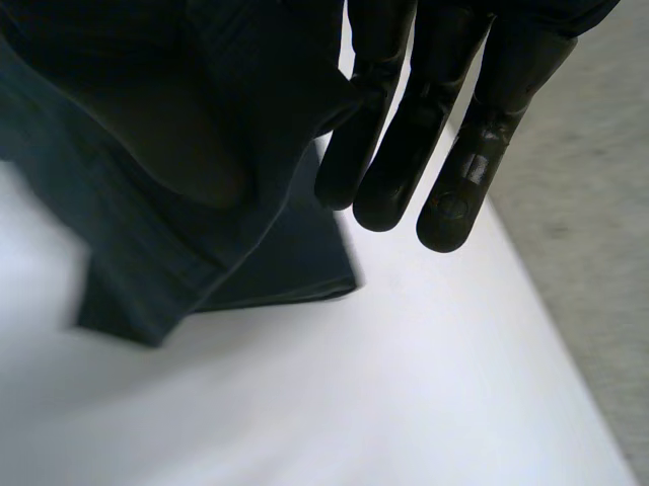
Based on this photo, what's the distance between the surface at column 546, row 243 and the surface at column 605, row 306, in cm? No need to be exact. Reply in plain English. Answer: The estimated distance from the surface at column 605, row 306 to the surface at column 546, row 243 is 12 cm.
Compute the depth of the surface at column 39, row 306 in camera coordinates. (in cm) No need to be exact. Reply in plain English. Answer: The surface at column 39, row 306 has a depth from the camera of 20 cm.
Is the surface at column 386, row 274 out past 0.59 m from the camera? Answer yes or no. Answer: No.
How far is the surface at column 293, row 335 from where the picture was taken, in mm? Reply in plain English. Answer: The camera sees the surface at column 293, row 335 at a depth of 292 mm.
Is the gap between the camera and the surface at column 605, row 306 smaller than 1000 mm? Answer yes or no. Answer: Yes.
